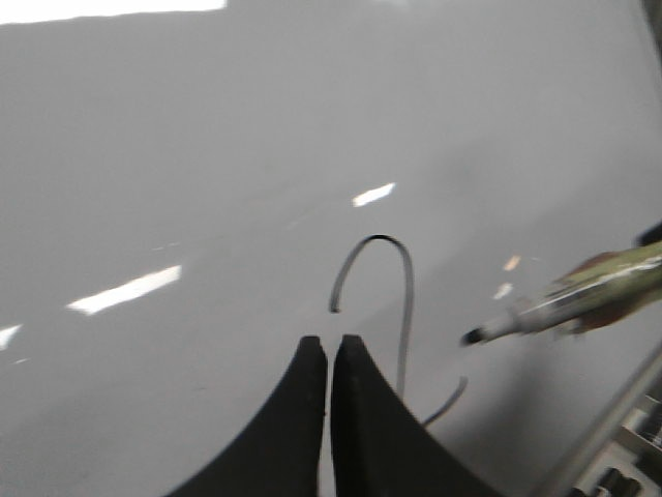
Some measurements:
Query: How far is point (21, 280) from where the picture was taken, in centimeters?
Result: 18.3 centimeters
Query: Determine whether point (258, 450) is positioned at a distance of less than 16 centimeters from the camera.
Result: yes
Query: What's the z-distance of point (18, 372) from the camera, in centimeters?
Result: 17.8 centimeters
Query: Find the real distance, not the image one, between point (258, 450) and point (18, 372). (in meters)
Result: 0.147 meters
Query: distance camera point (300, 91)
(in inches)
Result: 10.4 inches
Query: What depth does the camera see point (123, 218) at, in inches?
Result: 8.1 inches
